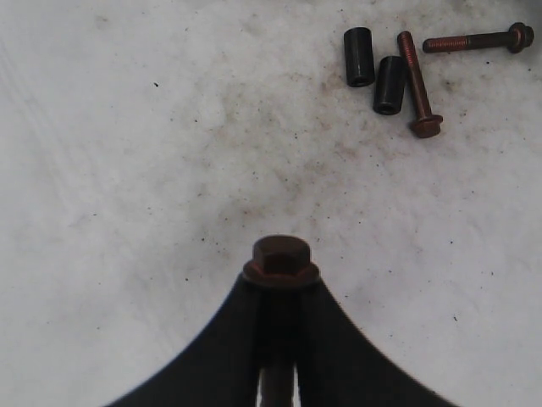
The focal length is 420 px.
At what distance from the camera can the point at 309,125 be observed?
269mm

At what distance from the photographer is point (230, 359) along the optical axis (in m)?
0.074

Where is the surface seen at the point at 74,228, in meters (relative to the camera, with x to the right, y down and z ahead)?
(-0.112, 0.024, 0.239)

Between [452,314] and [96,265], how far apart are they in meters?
0.212

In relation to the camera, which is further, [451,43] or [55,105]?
[451,43]

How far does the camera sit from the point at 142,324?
23.4 centimetres

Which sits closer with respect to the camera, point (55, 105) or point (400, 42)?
point (55, 105)

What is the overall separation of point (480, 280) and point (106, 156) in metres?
0.241

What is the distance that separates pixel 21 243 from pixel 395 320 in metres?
0.219

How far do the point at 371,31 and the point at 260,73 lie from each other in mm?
84

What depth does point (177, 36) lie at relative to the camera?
269 mm

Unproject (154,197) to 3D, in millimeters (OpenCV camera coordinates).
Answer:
(-69, 7, 248)

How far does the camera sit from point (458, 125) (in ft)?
0.928

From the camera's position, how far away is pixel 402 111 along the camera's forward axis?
0.279 meters

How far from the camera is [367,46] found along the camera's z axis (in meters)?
0.268

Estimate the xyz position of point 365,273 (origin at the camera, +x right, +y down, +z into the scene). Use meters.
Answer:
(0.057, 0.054, 0.255)

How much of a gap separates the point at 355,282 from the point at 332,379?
19.1 cm

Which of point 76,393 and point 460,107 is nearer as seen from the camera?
point 76,393

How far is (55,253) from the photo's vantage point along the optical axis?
235 mm

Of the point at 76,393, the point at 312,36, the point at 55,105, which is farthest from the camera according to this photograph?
the point at 312,36

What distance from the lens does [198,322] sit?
9.36 inches

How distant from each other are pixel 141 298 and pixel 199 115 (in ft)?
0.373

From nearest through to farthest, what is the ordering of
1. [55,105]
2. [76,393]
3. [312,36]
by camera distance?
[76,393]
[55,105]
[312,36]
